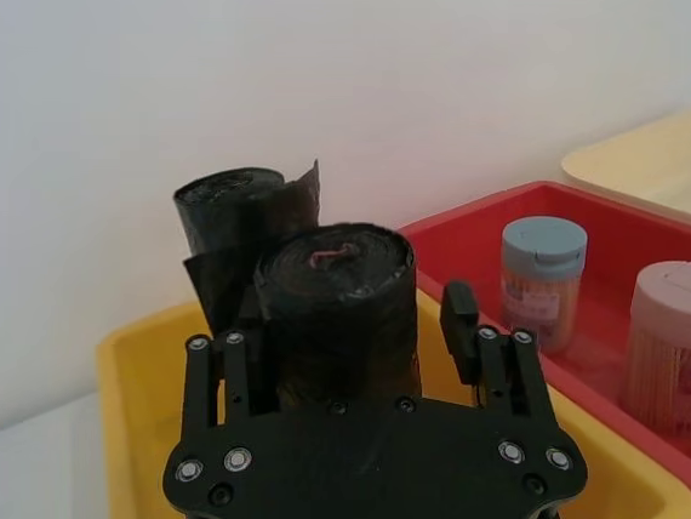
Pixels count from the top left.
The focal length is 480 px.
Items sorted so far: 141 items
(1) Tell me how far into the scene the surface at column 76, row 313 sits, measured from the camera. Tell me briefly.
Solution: Roughly 33.1 cm.
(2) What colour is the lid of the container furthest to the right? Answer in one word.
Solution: Pink
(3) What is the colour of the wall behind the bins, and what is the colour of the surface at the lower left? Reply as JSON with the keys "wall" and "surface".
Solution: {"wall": "white", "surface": "white"}
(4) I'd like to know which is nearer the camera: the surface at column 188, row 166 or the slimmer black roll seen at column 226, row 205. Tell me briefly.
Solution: Closer: the slimmer black roll seen at column 226, row 205
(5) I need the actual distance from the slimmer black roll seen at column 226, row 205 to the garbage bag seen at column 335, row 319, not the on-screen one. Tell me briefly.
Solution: I get 8.4 cm.
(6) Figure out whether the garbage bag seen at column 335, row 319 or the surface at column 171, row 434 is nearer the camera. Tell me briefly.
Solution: Pretty sure it's the garbage bag seen at column 335, row 319.
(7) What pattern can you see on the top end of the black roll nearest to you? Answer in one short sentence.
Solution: Its wound layers form a spiral of rings.
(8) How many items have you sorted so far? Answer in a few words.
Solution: 141 items
